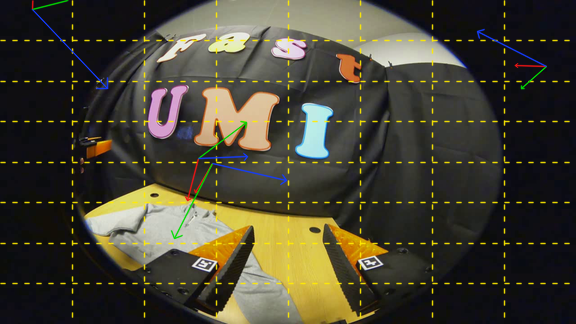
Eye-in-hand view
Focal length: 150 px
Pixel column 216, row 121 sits 23 inches from the camera.
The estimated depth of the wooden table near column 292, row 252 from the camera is 17 inches.
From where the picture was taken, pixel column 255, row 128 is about 25 inches away.
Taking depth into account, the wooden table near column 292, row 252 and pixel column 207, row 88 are 34 inches apart.
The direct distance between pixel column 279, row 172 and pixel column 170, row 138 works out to 24 inches.
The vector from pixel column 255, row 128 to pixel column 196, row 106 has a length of 13 inches.
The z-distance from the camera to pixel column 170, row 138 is 22 inches.
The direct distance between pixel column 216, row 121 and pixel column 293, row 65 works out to 21 inches.
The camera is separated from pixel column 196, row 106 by 21 inches.
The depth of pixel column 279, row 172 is 27 inches.
